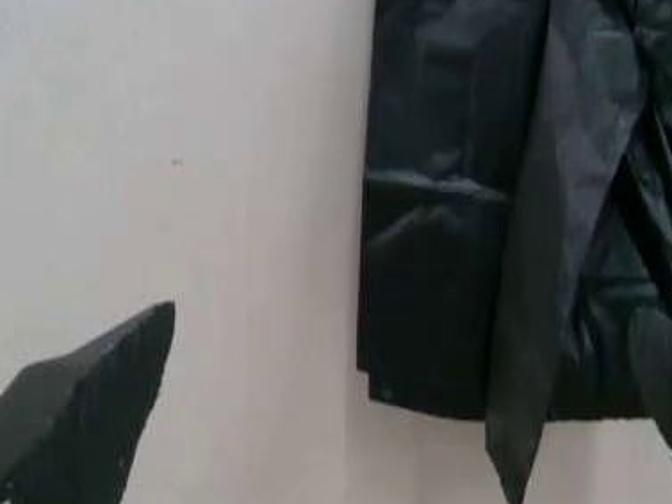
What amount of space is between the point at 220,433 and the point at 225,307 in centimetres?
9.8

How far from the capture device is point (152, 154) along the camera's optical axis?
1.606 feet

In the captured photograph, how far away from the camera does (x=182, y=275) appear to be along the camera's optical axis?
51.4 cm

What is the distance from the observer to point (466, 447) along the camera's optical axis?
60.1 centimetres

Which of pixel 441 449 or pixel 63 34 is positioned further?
pixel 441 449

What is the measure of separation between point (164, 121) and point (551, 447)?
1.541 feet

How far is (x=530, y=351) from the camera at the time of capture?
43.3 cm

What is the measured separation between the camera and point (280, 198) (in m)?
0.514

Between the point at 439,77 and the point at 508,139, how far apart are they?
0.220 feet

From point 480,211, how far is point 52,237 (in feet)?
1.168

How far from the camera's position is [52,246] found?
49.1 cm

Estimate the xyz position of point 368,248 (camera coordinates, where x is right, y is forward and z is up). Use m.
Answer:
(0.028, 0.479, 0.001)

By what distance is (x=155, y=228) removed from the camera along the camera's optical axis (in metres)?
0.502

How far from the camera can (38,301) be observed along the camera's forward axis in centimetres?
49.9

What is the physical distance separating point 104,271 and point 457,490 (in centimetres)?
39.6

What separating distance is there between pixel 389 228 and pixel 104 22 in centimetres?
25.4

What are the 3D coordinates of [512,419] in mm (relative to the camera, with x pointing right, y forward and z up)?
(143, 448, -101)

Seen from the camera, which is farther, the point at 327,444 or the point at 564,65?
the point at 327,444

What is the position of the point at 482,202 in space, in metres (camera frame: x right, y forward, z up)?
(0.120, 0.468, 0.029)

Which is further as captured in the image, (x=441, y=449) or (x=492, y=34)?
(x=441, y=449)

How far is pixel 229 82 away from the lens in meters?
0.488
